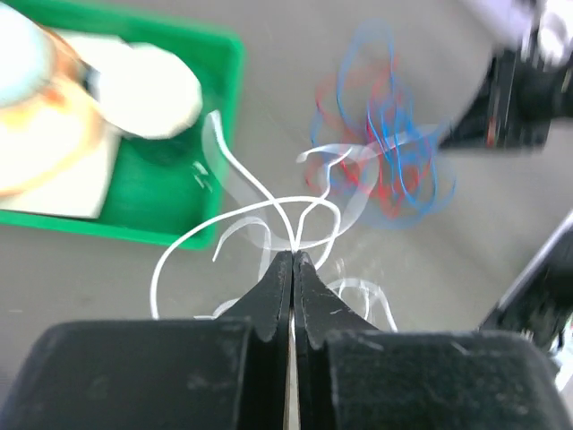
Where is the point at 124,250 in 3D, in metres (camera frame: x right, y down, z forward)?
(-0.186, 0.039, 0.388)

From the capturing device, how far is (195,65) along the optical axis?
43.6 cm

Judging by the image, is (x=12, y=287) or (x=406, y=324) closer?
(x=12, y=287)

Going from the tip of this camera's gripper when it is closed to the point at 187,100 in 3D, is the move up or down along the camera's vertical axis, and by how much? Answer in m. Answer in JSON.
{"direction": "up", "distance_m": 0.124}

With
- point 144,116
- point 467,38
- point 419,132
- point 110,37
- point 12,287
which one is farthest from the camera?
point 467,38

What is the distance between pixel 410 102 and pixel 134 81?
0.37 metres

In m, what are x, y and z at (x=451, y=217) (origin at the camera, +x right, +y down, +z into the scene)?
(0.219, 0.002, 0.475)

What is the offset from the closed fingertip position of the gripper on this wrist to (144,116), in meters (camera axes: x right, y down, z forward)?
(-0.131, -0.107, 0.158)

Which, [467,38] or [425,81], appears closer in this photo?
[425,81]

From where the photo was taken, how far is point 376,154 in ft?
1.56

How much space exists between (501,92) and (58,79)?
1.490 ft

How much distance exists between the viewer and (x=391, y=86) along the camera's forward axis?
50.4cm

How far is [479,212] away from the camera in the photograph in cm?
48.5

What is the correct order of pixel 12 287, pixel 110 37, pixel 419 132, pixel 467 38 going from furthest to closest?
pixel 467 38
pixel 419 132
pixel 110 37
pixel 12 287

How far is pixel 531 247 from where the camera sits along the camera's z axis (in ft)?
1.60

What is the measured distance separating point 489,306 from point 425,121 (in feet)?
0.88

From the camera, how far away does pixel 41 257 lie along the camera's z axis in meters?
0.37

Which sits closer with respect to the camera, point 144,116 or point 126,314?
point 144,116

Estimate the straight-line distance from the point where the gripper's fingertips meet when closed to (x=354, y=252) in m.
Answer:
0.30

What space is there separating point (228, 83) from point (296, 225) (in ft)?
0.60

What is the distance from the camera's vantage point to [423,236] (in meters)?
0.46

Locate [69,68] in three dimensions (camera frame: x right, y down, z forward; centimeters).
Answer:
(-24.7, -16.4, 38.5)

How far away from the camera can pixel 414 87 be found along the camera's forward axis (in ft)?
1.68

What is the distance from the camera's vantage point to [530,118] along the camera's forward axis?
1.084 feet

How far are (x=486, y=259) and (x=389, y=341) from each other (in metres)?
0.51

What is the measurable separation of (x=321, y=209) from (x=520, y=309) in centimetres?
29.3

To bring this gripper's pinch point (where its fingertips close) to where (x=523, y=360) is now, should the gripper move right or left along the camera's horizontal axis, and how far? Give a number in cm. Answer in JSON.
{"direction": "right", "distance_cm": 2.0}
